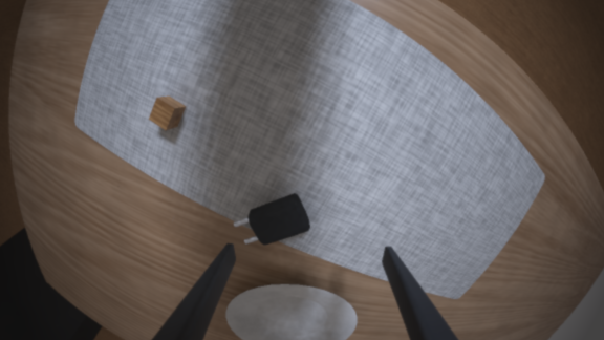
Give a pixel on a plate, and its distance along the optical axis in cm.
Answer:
[290, 319], 24.6 cm

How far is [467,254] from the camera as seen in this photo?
218mm

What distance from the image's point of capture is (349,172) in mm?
187

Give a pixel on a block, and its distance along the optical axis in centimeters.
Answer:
(167,112), 15.3 centimeters

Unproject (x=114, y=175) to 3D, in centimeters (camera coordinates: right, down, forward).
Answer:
(-19.7, 0.6, 19.4)

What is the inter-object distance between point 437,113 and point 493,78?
79 millimetres

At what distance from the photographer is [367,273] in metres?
0.222

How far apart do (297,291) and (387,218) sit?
0.115 metres

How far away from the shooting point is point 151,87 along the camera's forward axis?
0.540ft

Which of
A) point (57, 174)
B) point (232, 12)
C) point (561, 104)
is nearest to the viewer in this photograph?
point (232, 12)

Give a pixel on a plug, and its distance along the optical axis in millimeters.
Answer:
(277,220), 175 millimeters

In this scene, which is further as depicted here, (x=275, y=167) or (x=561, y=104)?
(x=561, y=104)

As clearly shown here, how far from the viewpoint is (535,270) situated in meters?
0.245

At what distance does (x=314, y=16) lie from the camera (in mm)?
148

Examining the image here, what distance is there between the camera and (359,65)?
160 millimetres

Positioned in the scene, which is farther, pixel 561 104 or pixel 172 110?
pixel 561 104

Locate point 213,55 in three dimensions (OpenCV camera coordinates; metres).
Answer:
(-0.068, -0.088, 0.158)

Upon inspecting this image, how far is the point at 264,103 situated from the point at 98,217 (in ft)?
0.834

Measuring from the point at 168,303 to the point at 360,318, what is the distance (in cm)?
25.9

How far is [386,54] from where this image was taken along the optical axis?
156 mm
